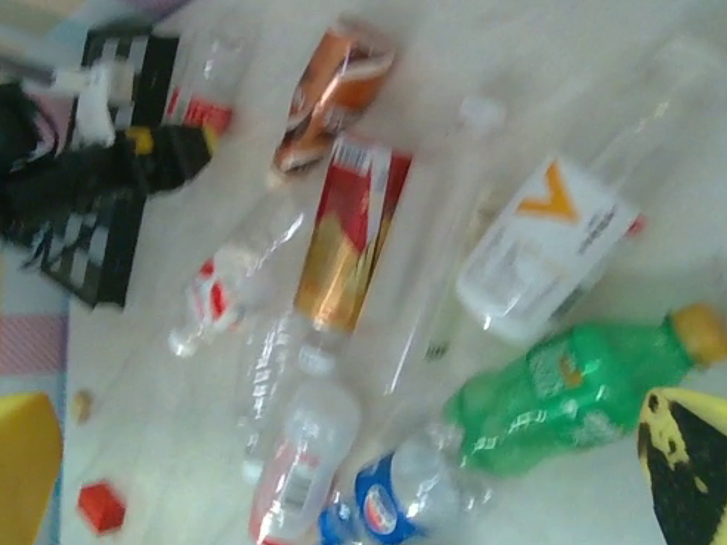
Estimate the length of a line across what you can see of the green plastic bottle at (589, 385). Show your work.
Physical size ≈ 15.7 cm
Endpoints: (462, 440), (726, 327)
Apparent size = √((726 - 462)² + (440 - 327)²) = 287 px
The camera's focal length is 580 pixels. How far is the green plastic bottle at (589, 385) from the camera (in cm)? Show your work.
Depth = focal length · physical size / apparent size = 580 · 15.7 / 287 = 31.7 cm
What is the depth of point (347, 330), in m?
0.425
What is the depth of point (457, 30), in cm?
44.9
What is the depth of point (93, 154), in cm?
51.5
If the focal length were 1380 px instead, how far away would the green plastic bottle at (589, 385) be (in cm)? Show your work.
Depth = focal length · physical size / apparent size = 1380 · 15.7 / 287 = 75.5 cm
